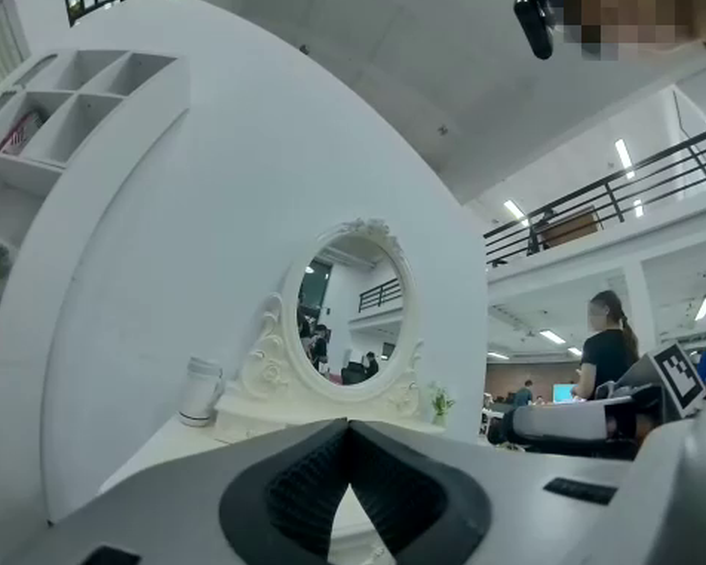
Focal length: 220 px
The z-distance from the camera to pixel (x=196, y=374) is 0.474 metres.
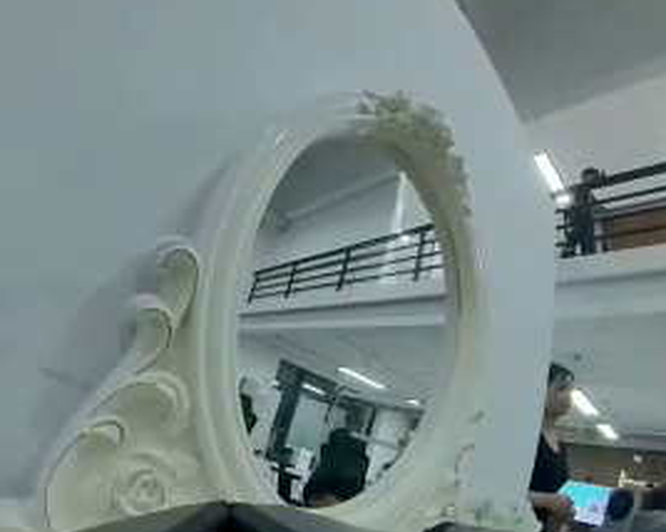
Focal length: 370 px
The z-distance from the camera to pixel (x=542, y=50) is 4.318 metres.
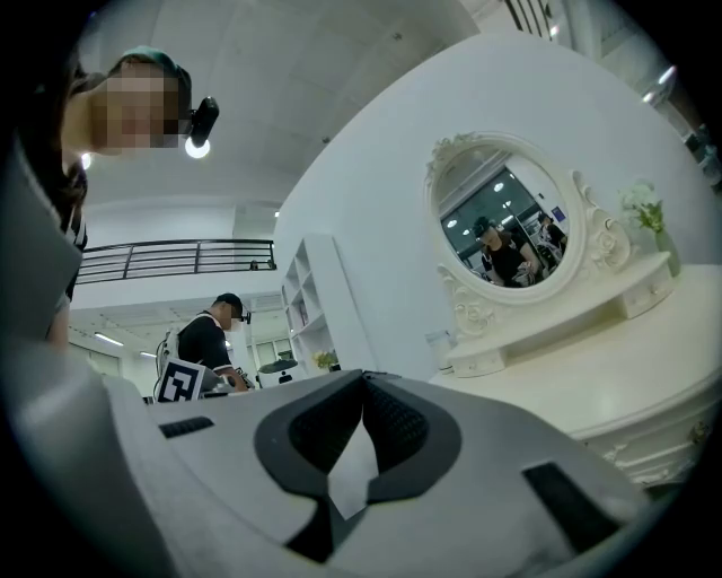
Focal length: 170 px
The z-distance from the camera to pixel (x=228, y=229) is 3.656 metres.
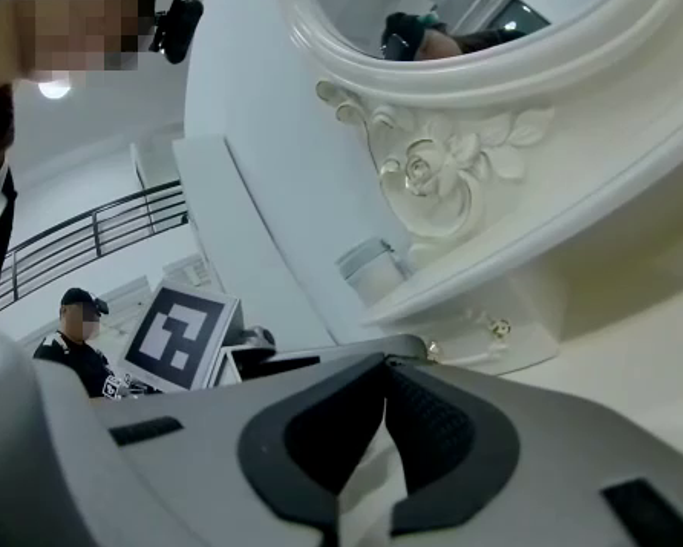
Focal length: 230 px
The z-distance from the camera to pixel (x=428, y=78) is 0.172 metres.
